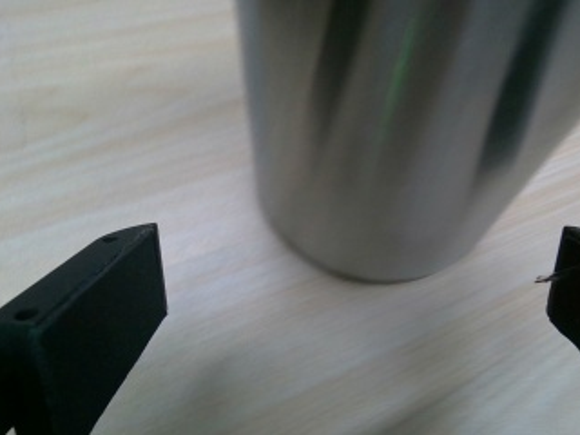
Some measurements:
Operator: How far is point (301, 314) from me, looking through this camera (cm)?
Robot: 12.6 centimetres
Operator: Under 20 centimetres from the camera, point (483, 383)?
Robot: yep
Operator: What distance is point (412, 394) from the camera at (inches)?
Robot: 4.4 inches
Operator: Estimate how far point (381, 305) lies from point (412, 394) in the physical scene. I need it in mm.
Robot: 28 millimetres
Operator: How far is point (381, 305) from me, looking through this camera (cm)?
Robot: 12.8 centimetres
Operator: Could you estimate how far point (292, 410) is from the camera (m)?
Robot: 0.111 metres
